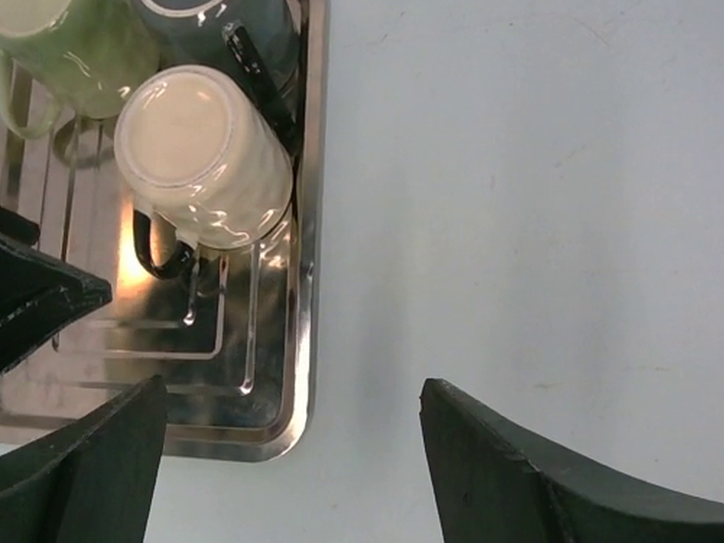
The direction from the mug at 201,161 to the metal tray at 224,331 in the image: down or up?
Down.
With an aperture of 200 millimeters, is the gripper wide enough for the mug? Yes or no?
Yes.
